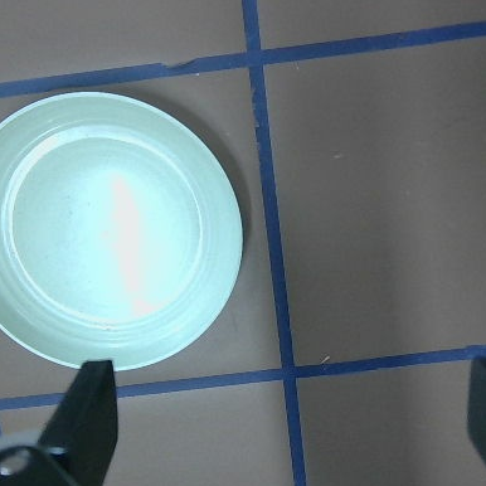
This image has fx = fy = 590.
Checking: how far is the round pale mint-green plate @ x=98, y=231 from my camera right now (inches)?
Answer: The estimated depth of the round pale mint-green plate from the camera is 16.7 inches.
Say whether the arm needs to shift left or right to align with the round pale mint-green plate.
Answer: Relative to my fingers, the round pale mint-green plate is on my left.
